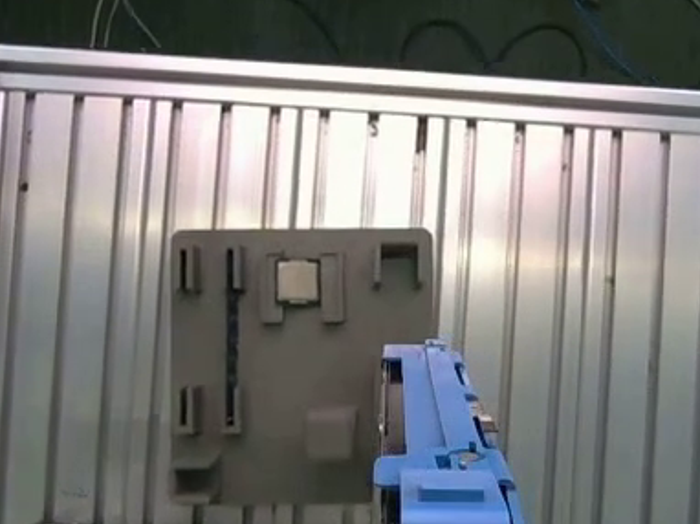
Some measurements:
Along the viewing direction, how far away is the point at (211, 141)?
A. 204 mm
B. 352 mm
C. 118 mm
D. 608 mm
Answer:
D. 608 mm
From where this photo was taken, how far away is the disk @ (442, 491)?
A. 52 mm
B. 112 mm
C. 512 mm
D. 239 mm
Answer:
B. 112 mm
Distance from the point at (660, 363) to the disk @ (442, 491)?
A. 521 mm
B. 865 mm
Answer:
A. 521 mm
Out of the point at (660, 363) and the point at (396, 52), which is closer in?
A. the point at (660, 363)
B. the point at (396, 52)
Answer:
A. the point at (660, 363)
